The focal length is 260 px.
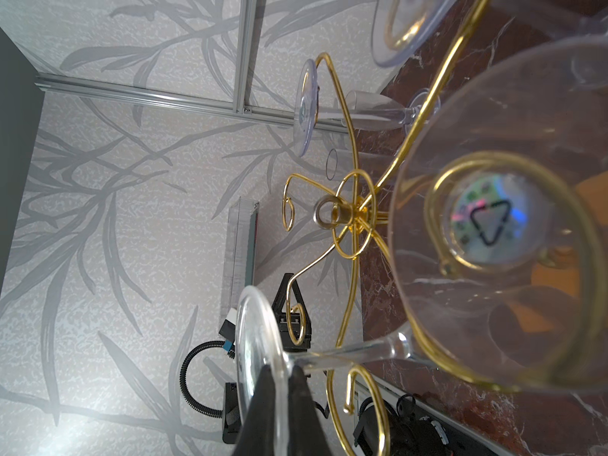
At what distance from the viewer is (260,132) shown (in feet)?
2.792

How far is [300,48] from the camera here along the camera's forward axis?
0.643m

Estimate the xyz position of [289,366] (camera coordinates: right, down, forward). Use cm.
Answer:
(-0.5, 4.5, 8.8)

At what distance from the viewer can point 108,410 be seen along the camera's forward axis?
0.585 m

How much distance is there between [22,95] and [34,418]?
29.82 inches

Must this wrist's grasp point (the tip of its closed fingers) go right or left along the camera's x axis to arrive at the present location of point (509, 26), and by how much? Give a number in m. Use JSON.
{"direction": "right", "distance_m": 0.319}

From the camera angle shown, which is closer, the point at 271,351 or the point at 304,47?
the point at 271,351

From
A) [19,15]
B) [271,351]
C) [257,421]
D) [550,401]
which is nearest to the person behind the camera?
[257,421]

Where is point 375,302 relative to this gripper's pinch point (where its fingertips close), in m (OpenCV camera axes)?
(0.196, 0.135, 0.614)

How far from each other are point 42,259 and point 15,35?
510mm

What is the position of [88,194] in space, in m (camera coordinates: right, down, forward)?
(-0.602, -0.087, 0.655)

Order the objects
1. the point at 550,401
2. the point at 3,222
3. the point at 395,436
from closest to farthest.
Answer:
1. the point at 550,401
2. the point at 395,436
3. the point at 3,222

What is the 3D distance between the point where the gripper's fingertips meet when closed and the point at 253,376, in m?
0.035

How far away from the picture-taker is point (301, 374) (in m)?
0.085

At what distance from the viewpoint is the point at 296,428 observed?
0.211 feet

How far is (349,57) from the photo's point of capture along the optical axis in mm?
677

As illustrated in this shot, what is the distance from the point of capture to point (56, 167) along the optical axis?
2.105 ft

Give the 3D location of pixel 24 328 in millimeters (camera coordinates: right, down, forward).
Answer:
(-686, 230, 557)

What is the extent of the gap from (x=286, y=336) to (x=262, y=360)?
0.280 meters

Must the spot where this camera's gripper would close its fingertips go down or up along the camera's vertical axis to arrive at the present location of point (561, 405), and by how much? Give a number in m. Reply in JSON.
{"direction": "down", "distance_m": 0.148}

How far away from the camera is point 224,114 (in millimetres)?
812

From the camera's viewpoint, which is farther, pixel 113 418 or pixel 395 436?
pixel 113 418

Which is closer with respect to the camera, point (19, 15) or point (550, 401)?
point (550, 401)

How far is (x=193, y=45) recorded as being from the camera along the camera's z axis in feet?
2.002

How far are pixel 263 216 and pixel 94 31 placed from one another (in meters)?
0.592

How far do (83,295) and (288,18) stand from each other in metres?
0.807

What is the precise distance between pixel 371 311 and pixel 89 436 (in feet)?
2.492
